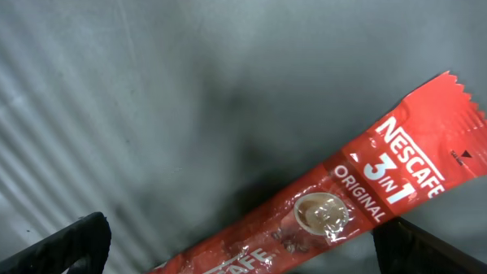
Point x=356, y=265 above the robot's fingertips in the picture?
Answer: no
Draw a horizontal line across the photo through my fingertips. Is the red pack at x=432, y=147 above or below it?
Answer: above
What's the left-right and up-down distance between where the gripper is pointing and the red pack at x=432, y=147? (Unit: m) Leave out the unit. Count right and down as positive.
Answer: (0.053, -0.036)
